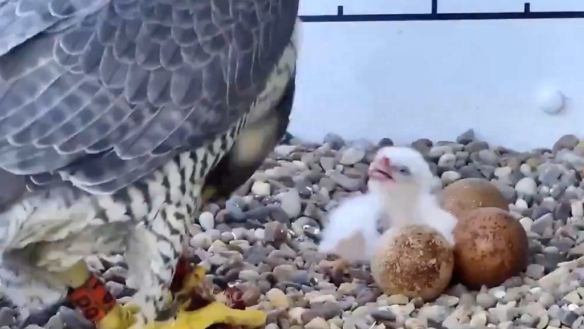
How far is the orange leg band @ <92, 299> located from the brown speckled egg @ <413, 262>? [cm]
About 16.2 cm
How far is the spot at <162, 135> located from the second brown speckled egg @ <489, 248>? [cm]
About 19.6 cm
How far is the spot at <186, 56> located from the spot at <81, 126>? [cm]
About 5.5 cm
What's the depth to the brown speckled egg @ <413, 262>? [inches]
About 25.4 in
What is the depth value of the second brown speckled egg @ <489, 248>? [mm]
About 660 mm
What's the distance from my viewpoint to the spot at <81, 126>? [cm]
About 55.2 cm
